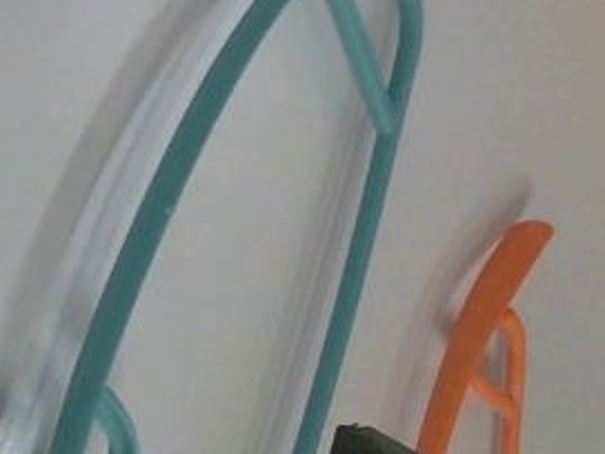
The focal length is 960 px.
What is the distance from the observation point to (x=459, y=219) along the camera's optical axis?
1.167 ft

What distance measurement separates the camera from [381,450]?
0.134 meters

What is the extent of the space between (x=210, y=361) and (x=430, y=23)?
0.132 metres

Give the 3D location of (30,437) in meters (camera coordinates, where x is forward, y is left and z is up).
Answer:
(0.220, 0.065, -0.050)

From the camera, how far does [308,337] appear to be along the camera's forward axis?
0.299 metres

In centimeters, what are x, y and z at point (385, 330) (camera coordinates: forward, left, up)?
(33.1, -2.6, -3.5)

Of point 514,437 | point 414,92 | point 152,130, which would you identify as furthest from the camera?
point 514,437

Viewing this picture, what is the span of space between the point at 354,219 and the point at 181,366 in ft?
0.263

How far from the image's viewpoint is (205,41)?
0.819 ft

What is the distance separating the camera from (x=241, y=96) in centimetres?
26.2

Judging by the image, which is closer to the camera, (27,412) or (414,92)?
(27,412)

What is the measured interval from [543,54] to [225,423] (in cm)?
19.0

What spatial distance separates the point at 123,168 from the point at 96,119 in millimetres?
15

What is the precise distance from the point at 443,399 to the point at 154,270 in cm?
13.9

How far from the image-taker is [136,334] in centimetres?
24.3

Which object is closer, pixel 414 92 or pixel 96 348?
pixel 96 348

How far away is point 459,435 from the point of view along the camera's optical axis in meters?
0.377

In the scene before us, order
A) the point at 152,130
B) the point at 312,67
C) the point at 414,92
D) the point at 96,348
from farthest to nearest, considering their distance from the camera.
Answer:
the point at 414,92
the point at 312,67
the point at 152,130
the point at 96,348

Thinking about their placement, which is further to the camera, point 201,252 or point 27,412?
point 201,252

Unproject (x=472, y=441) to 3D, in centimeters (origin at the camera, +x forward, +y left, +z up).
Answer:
(38.6, -6.3, -8.3)

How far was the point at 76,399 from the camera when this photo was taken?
21.3 centimetres

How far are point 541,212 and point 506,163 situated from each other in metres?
0.036

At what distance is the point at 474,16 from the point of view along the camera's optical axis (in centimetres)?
34.5
